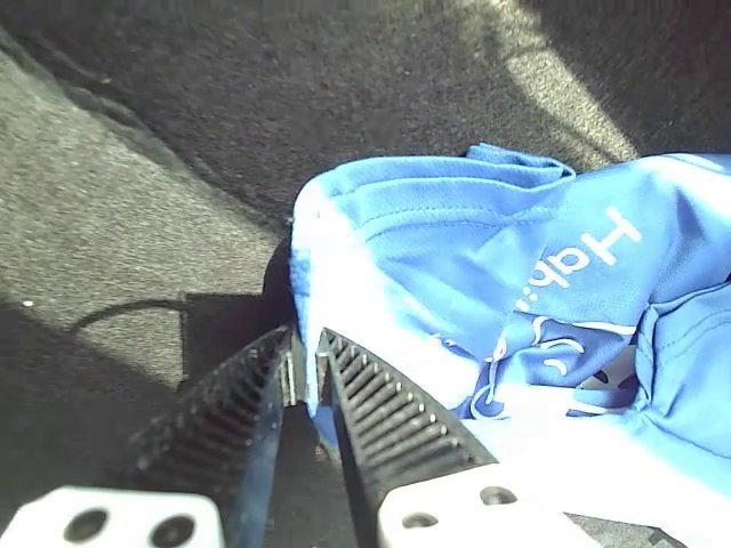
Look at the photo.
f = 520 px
Input: Looking at this photo, what's the depth of point column 600, row 17?
[a] 653 mm [b] 276 mm [c] 179 mm [d] 425 mm
Output: [c]
Input: If you measured straight from point column 401, row 30 to point column 522, row 490 with a ruler, what would you get?
[a] 149 mm [b] 237 mm
Output: [a]
Input: Work out how far point column 401, row 30 is from the camera's viewpoint.
[a] 100 mm [b] 175 mm
Output: [b]
Input: How far does the camera sit from point column 219, row 155?
[a] 824 mm [b] 187 mm [c] 392 mm [d] 89 mm
Output: [b]
Input: Check if point column 130, row 232 is closer to camera than point column 165, row 427.
[a] Yes [b] No
Output: [b]
